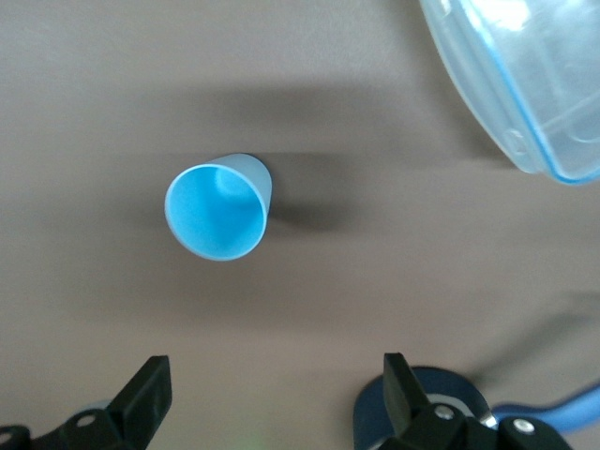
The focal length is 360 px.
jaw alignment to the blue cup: 6.6 cm left, then 6.2 cm up
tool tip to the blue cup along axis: 18.3 cm
